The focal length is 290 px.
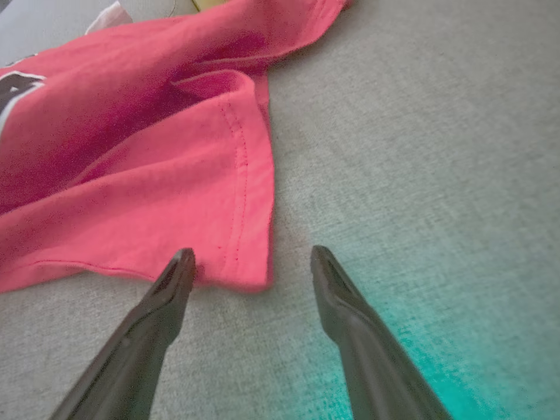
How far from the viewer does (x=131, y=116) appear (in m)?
0.147

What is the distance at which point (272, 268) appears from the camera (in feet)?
0.354

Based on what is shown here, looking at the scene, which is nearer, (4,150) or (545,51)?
(4,150)

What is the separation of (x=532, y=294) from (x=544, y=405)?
32 mm

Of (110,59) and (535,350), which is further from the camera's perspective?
(110,59)

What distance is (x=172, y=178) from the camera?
0.131m

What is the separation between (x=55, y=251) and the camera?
11.9 centimetres

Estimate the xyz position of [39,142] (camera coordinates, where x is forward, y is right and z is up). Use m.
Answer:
(0.119, -0.108, 0.031)

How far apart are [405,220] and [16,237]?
169 millimetres

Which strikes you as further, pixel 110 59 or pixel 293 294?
pixel 110 59

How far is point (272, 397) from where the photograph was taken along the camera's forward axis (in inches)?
3.38

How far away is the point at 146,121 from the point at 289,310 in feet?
0.409

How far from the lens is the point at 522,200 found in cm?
11.1

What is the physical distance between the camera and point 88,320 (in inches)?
4.12

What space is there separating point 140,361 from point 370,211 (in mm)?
94

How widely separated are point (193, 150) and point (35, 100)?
71 mm

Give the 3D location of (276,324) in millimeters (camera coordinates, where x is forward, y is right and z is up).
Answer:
(97, -1, -40)

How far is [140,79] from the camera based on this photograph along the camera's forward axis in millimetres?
140

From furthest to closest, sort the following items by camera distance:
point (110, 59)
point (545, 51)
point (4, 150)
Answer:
1. point (545, 51)
2. point (110, 59)
3. point (4, 150)

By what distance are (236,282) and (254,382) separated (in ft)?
0.110

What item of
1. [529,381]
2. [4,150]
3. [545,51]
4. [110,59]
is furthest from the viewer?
[545,51]

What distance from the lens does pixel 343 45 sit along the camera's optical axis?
18.5cm

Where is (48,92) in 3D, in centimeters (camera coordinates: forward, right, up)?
(11.9, -10.3, 5.3)
